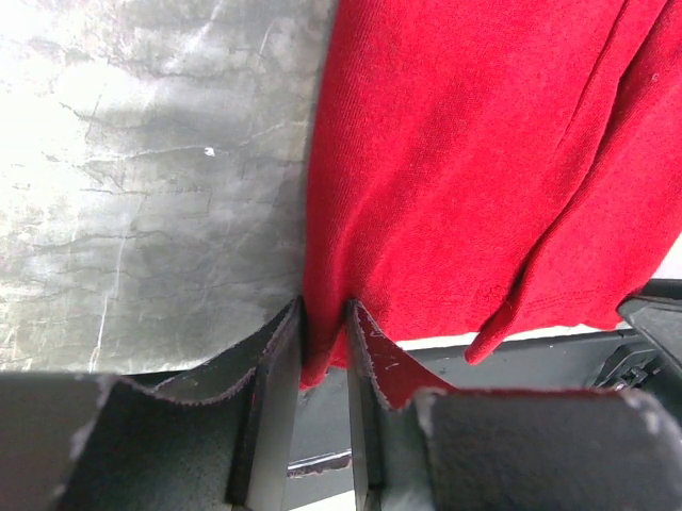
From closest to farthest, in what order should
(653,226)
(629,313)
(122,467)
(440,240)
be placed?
(122,467)
(440,240)
(653,226)
(629,313)

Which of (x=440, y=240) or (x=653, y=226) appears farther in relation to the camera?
(x=653, y=226)

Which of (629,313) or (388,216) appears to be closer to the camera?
(388,216)

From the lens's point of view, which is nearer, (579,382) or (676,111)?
(676,111)

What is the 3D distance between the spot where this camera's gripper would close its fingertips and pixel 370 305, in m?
0.018

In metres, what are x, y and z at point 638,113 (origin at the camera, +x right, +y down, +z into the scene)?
(0.110, -0.053, 0.152)

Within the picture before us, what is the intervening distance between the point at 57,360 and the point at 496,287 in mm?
166

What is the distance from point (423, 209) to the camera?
13.9cm

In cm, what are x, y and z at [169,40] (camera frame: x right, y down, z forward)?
(-3.5, -4.5, 8.6)

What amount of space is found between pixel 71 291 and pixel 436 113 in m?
0.113

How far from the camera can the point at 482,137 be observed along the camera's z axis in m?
0.135

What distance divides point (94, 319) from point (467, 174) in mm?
125

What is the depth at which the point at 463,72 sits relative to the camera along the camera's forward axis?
0.389 feet

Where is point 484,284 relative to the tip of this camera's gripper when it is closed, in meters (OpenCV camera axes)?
(0.068, -0.006, 0.030)

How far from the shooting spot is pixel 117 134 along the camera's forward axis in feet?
0.303

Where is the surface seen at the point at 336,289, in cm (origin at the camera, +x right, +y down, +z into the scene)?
(-0.1, 1.0, 13.7)

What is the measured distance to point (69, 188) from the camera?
95mm

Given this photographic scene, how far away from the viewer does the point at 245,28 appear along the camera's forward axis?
9.1 centimetres

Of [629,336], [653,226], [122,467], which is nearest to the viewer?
[122,467]

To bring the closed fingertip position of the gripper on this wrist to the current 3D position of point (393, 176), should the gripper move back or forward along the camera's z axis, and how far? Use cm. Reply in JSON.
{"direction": "back", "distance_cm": 2.2}

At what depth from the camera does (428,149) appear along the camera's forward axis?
0.416 ft

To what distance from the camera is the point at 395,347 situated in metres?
0.097

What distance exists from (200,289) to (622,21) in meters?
0.157

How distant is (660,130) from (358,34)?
5.90 inches

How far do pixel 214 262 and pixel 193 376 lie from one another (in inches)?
2.07

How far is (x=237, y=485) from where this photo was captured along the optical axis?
64 millimetres

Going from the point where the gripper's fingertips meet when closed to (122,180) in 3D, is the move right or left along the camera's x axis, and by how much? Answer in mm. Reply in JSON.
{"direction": "left", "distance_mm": 46}
